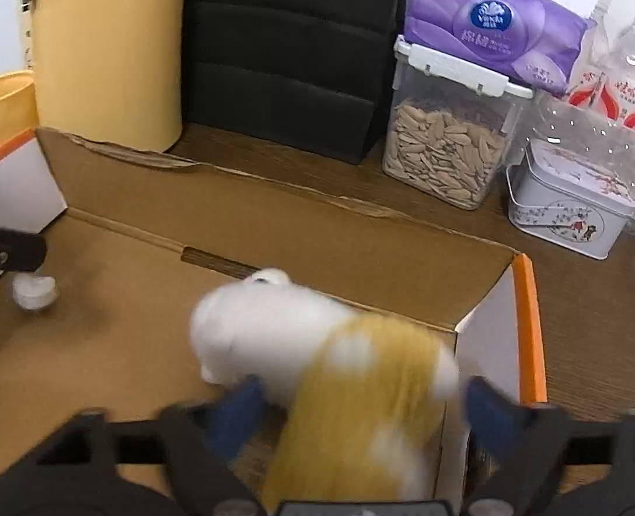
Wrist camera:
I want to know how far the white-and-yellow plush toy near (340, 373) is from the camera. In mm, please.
152
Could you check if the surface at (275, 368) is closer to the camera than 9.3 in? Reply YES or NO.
YES
